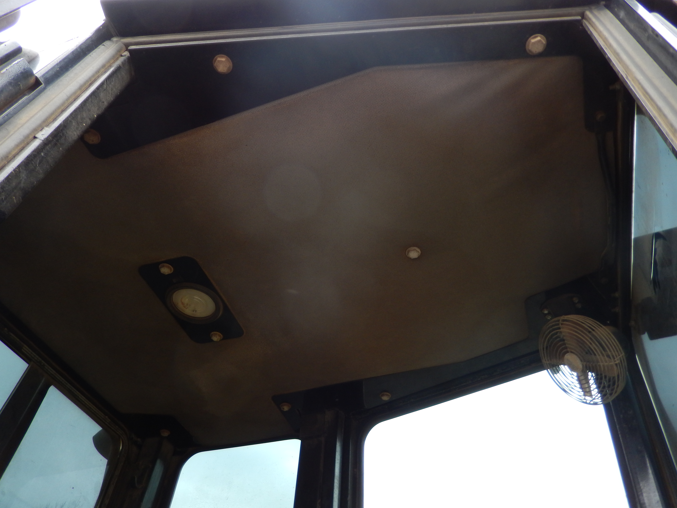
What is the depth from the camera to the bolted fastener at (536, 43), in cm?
72.6
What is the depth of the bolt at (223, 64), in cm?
77.2
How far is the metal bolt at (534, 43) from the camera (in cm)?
72.6
